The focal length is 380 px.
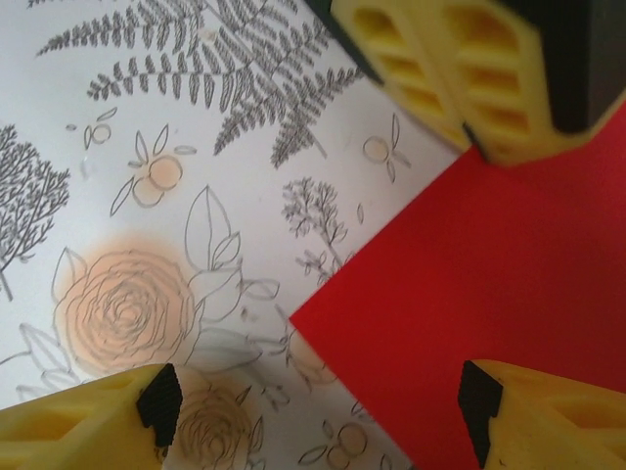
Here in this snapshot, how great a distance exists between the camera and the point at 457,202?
12.0 cm

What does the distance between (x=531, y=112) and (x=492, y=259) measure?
0.062m

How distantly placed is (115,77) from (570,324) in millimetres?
162

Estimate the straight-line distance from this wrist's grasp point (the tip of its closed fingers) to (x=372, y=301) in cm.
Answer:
3.1

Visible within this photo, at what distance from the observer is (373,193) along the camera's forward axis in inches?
4.75

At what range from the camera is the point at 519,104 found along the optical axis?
6.4 cm

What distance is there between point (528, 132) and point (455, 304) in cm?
5.9

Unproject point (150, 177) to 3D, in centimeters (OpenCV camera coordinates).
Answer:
(-5.2, -1.8, 11.9)

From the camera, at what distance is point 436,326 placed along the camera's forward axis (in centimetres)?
11.4

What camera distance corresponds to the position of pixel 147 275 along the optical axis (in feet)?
0.375

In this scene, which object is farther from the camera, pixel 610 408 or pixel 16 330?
pixel 16 330

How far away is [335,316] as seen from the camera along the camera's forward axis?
11.4 centimetres

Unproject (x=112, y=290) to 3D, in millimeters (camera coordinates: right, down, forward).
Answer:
(-61, 17, 113)

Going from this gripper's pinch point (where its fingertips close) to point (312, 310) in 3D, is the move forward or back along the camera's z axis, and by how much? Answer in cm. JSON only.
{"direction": "forward", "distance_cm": 2.1}

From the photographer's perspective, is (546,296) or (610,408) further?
(546,296)

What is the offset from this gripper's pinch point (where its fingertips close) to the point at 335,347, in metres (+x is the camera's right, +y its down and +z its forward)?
(0.005, -0.002, 0.020)

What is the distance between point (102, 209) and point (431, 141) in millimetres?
106

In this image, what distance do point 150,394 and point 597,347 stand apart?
0.122 m

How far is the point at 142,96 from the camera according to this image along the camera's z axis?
0.123m

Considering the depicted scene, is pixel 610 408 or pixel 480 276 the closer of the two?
pixel 610 408

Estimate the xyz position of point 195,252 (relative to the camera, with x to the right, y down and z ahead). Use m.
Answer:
(-0.037, 0.005, 0.116)

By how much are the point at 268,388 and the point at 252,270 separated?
0.034 m

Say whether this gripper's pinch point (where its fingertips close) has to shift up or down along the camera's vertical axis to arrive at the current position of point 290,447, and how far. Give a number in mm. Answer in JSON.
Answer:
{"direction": "down", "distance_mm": 25}

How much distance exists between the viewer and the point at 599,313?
11.3cm

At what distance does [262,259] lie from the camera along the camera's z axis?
11.6cm
